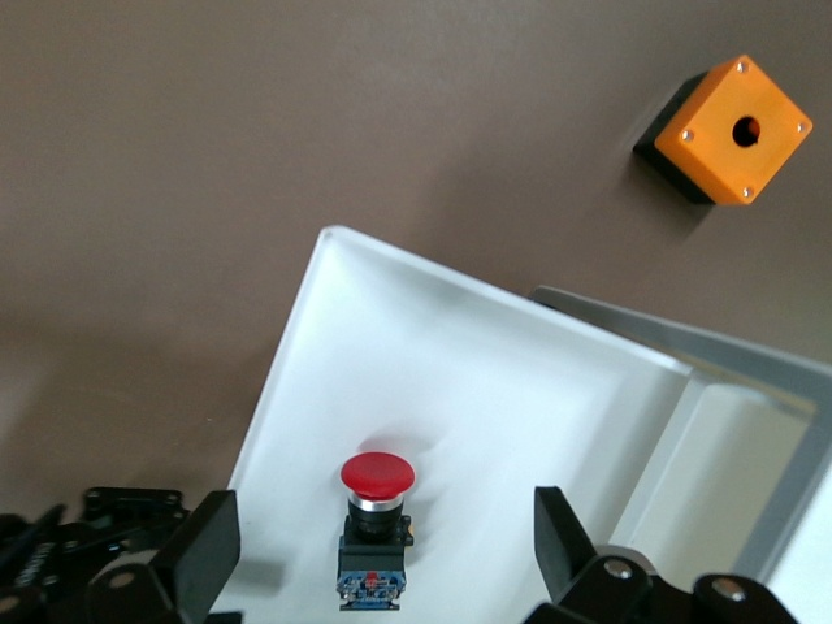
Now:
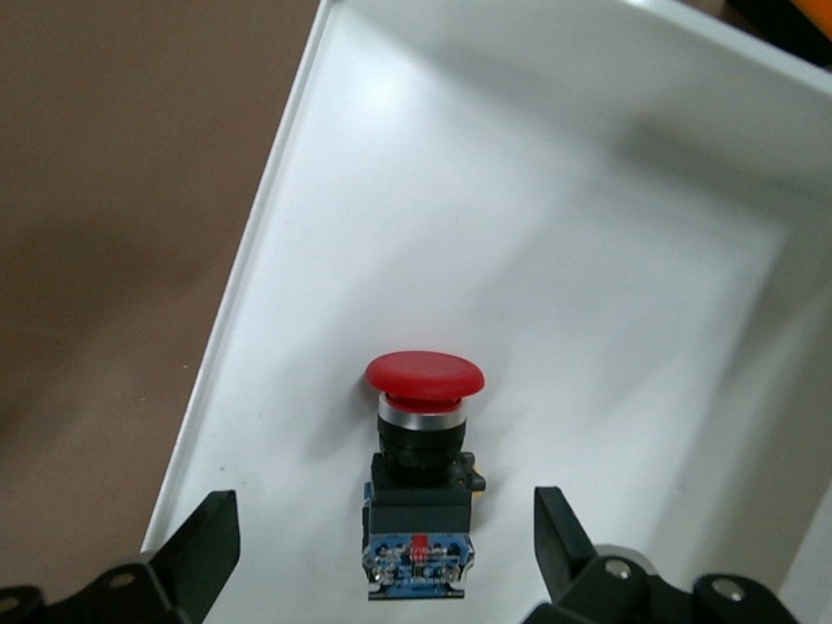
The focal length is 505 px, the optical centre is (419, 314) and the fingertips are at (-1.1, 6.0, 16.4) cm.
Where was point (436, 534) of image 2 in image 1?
[382, 572]
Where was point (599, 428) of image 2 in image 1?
[494, 501]
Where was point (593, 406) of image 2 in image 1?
[490, 487]
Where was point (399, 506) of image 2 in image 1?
[359, 555]
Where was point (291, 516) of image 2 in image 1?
[291, 554]
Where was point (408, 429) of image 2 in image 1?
[366, 510]
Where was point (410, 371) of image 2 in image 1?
[368, 476]
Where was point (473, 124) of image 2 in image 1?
[418, 313]
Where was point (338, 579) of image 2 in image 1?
[321, 594]
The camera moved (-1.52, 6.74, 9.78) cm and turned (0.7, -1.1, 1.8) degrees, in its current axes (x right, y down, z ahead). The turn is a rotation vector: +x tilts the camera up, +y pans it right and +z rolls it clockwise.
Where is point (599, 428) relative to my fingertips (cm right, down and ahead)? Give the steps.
Same point in image 1: (494, 501)
Lens distortion: small
With the camera's turn undone = (494, 501) rotated by (-0.7, 1.1, -1.8) degrees = (510, 506)
Shift in x = 510 − 599 = -89 px
Pixels from centre = 510 − 419 = 91 px
Depth = (focal length × move right − pixels from centre × move ahead) / shift = (505 × (-1.52) − 91 × 9.78) / (-89) = (-767.6 − 889.98) / (-89) = -1657.58 / (-89) = 18.6 cm
Right of the camera = (x − centre x) × depth / focal length = (599 − 419) × 18.6 / 505 = 6.6 cm
Down from the camera = (y − centre y) × depth / focal length = (428 − 314) × 18.6 / 505 = 4.2 cm
From the fingertips = (right, down, depth) − fingertips = (6.6, 4.2, 18.6) − (-1.1, 6.0, 16.4) = (7.7, -1.8, 2.2) cm
Would closing now pinch that exact spot? no
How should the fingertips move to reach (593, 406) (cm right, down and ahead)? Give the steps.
Same point in image 1: (490, 487)
Lens distortion: small
With the camera's turn undone = (490, 487) rotated by (-0.7, 1.1, -1.8) degrees = (506, 492)
Shift in x = 506 − 593 = -87 px
Pixels from centre = 506 − 419 = 87 px
Depth = (focal length × move right − pixels from centre × move ahead) / shift = (505 × (-1.52) − 87 × 9.78) / (-87) = (-767.6 − 850.86) / (-87) = -1618.46 / (-87) = 18.6 cm
Right of the camera = (x − centre x) × depth / focal length = (593 − 419) × 18.6 / 505 = 6.4 cm
Down from the camera = (y − centre y) × depth / focal length = (406 − 314) × 18.6 / 505 = 3.4 cm
From the fingertips = (right, down, depth) − fingertips = (6.4, 3.4, 18.6) − (-1.1, 6.0, 16.4) = (7.5, -2.6, 2.2) cm
Would closing now pinch that exact spot? no
